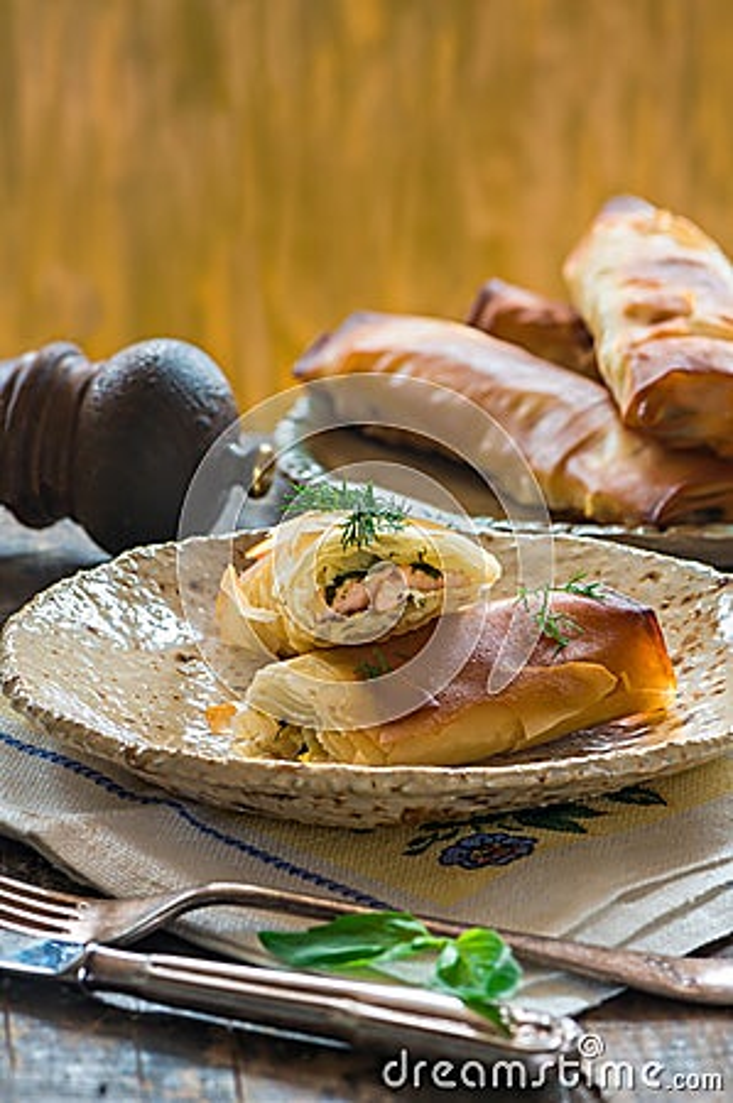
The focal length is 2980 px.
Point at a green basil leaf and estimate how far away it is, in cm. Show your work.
Pixel: (351, 942)
Edges: (265, 947), (444, 940)
Span in pixels = √((444 - 265)² + (947 - 940)²) = 179 px
Physical span ≈ 4.2 cm
Distance = focal length × physical span / span in pixels = 2980 × 4.2 / 179 = 69.9 cm
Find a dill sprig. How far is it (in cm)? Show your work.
Pixel: (356, 506)
Edges: (292, 496), (403, 525)
Span in pixels = √((403 - 292)² + (525 - 496)²) = 115 px
Physical span ≈ 3.1 cm
Distance = focal length × physical span / span in pixels = 2980 × 3.1 / 115 = 80.3 cm
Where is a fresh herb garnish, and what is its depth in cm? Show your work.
Pixel: (403, 942)
Edges: (258, 932), (520, 976)
Span in pixels = √((520 - 258)² + (976 - 932)²) = 266 px
Physical span ≈ 6.2 cm
Distance = focal length × physical span / span in pixels = 2980 × 6.2 / 266 = 69.5 cm
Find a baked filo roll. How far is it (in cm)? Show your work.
Pixel: (462, 714)
Edges: (216, 729), (668, 655)
Span in pixels = √((668 - 216)² + (729 - 655)²) = 458 px
Physical span ≈ 12.0 cm
Distance = focal length × physical span / span in pixels = 2980 × 12.0 / 458 = 78.1 cm
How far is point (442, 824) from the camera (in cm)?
78.2
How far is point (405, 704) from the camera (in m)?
0.770
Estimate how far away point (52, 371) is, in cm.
103.9
